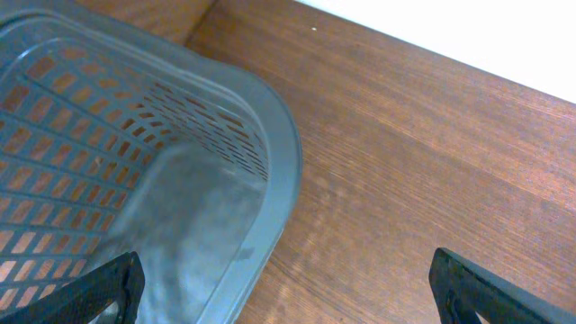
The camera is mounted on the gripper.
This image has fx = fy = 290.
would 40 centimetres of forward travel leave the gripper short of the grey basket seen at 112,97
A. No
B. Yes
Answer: A
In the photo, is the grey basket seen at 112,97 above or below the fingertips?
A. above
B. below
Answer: A
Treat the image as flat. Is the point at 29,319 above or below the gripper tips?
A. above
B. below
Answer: B
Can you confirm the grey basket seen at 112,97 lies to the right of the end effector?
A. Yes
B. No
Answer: B
